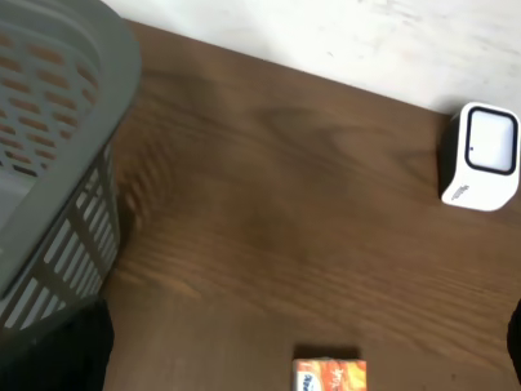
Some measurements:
Looking at the gripper, is the grey plastic basket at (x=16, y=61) off to its left or its right?
left

the orange box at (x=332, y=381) less than 8 inches from the end effector fingertips
nope

What forward advance puts the fingertips level with the grey plastic basket?
9.6 inches

Give the vertical distance between the gripper's pointing direction and the grey plastic basket in the hand-mounted camera view.
up: 0.4 inches

